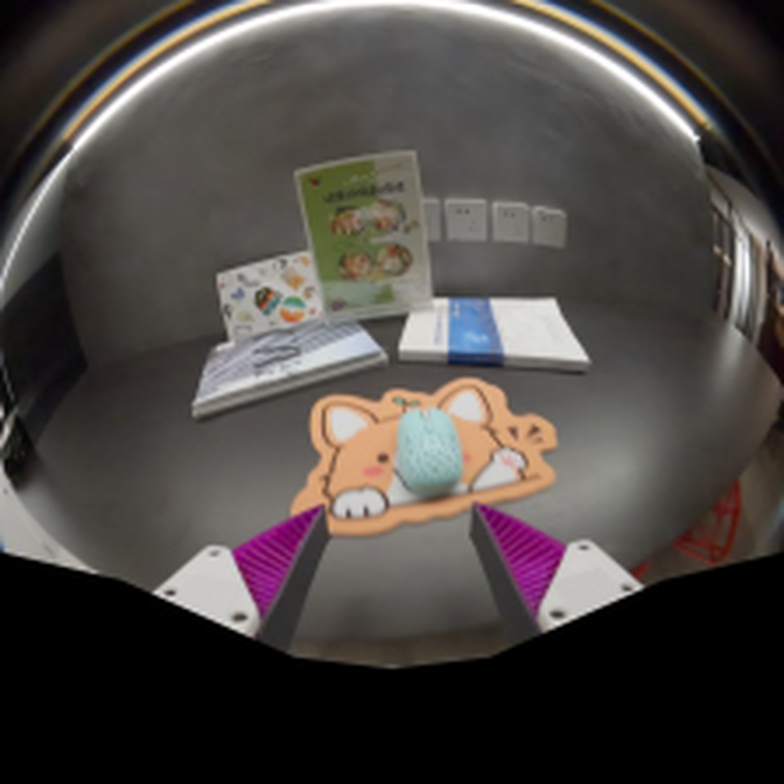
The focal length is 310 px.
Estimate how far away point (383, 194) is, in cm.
45.2
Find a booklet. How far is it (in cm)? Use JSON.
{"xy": [281, 365], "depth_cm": 45.8}
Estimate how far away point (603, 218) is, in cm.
53.1
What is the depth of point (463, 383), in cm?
39.9
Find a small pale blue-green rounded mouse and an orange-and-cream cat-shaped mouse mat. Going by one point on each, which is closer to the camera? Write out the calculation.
Small pale blue-green rounded mouse: pixel (425, 449), depth ≈ 26.3 cm
Orange-and-cream cat-shaped mouse mat: pixel (351, 439), depth ≈ 32.8 cm
Depths: 26.3 < 32.8
Closer: small pale blue-green rounded mouse
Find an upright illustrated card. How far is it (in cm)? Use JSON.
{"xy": [362, 232], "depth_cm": 49.2}
